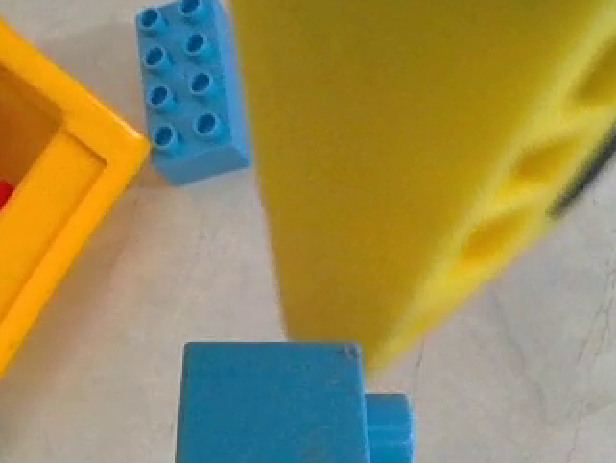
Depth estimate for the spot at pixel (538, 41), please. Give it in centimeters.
Estimated at 6.4 centimeters.

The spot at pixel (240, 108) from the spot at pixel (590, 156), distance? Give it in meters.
Around 0.208 meters.

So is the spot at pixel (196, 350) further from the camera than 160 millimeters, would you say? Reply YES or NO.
NO

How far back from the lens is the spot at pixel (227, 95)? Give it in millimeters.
The spot at pixel (227, 95) sits about 271 millimeters away.

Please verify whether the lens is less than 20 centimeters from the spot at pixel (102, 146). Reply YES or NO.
NO

